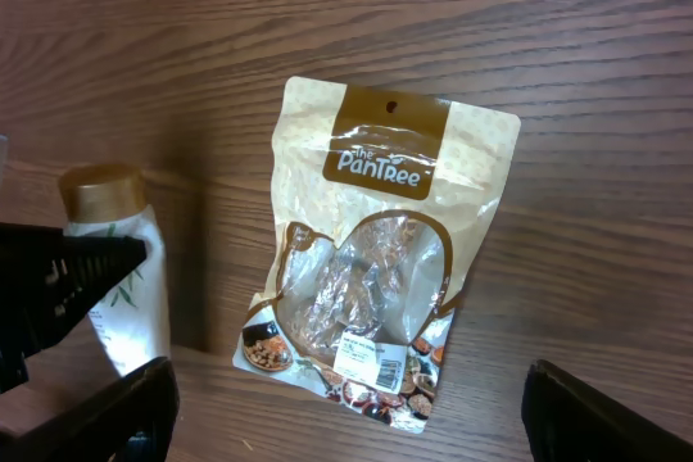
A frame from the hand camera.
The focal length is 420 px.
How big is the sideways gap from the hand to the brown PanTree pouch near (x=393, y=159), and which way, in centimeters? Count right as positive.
2.8
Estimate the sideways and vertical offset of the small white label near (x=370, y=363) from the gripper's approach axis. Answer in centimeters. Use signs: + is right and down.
(1.5, 13.6)
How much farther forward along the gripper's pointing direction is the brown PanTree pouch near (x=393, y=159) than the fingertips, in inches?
7.4
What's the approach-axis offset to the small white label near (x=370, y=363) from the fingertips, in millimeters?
154
